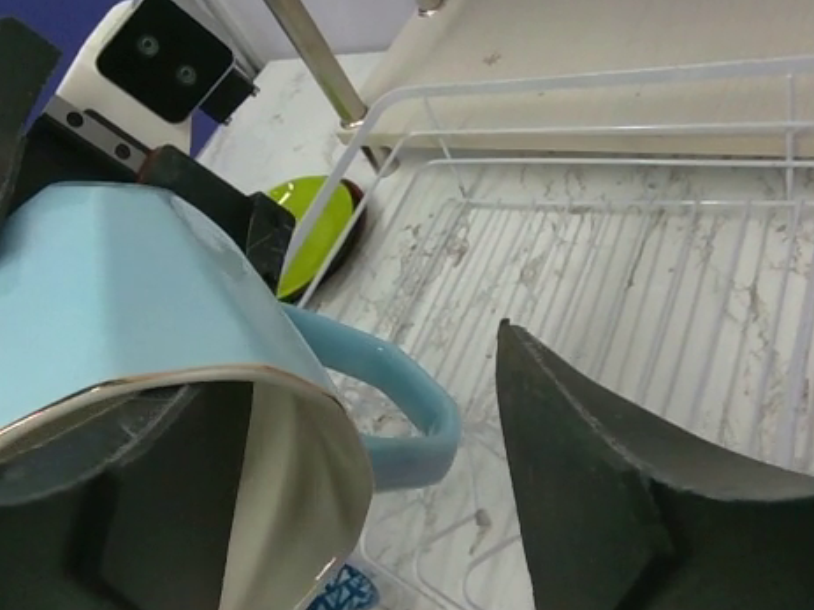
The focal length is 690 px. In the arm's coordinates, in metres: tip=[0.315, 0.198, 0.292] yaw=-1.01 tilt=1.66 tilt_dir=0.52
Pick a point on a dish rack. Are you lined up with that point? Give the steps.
Dish rack: at (665, 271)
Spot straight below the gripper: (437, 421)
Offset right in the image ≈ 0.076 m
Offset up in the image ≈ 0.219 m
Image right, in the arm's axes = (cos(yaw), sin(yaw)) = (cos(-1.01), sin(-1.01)) = (0.532, -0.847)
Image up, in the arm's axes = (-sin(yaw), cos(yaw)) = (0.847, 0.532)
Move = offset right × image right + offset up × image up = 0.076 × (0.532, -0.847) + 0.219 × (0.847, 0.532) = (0.226, 0.052) m
Target = tip + move = (0.315, 0.198) + (0.226, 0.052) = (0.541, 0.250) m
Distance to move = √(0.226² + 0.052²) = 0.232 m
Lined up (within 0.02 m)? 0.232 ≥ 0.02, so no
